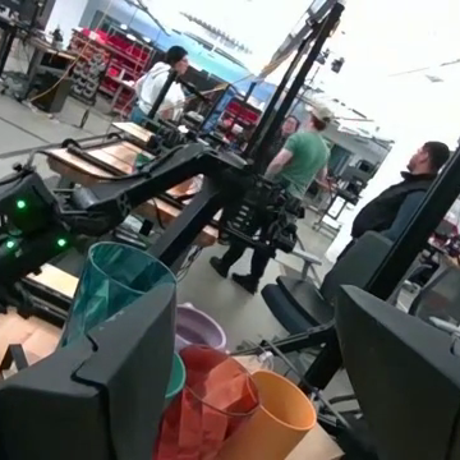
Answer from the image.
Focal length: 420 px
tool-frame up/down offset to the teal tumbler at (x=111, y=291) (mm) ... down by 117
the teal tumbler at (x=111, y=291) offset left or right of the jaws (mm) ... left by 112
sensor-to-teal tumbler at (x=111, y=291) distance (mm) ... 364
